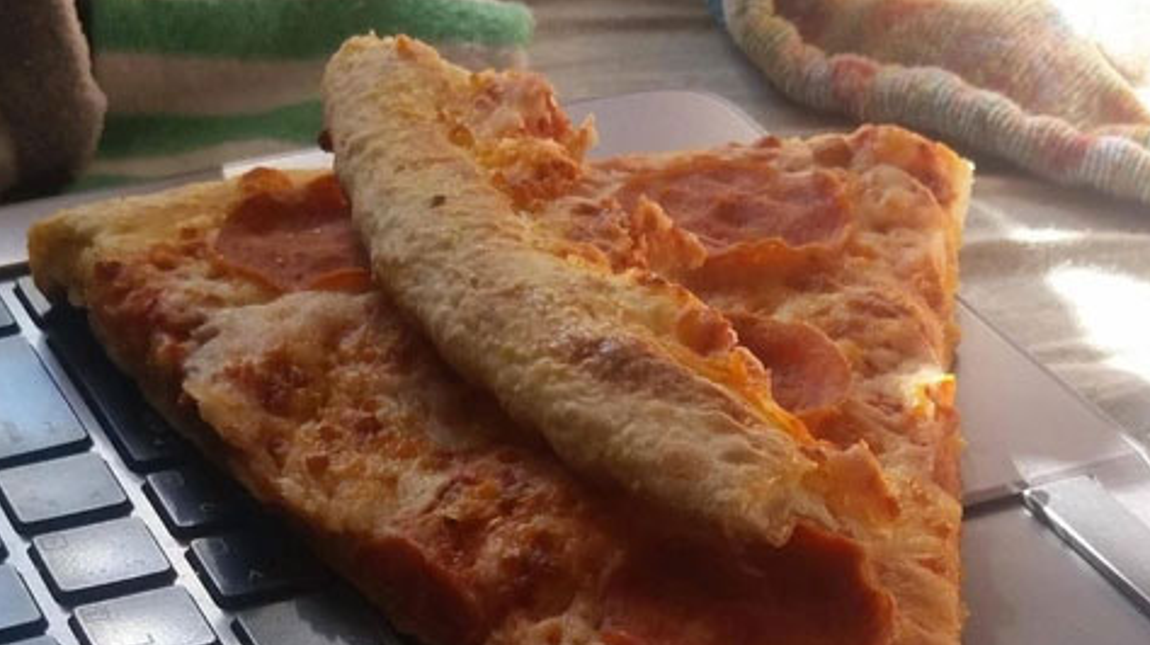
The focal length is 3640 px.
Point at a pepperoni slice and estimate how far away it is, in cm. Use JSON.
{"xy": [748, 619], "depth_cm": 46.9}
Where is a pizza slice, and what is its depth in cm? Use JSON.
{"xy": [607, 563], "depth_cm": 48.1}
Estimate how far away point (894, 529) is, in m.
0.487
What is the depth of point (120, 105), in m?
0.638
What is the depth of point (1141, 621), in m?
0.492
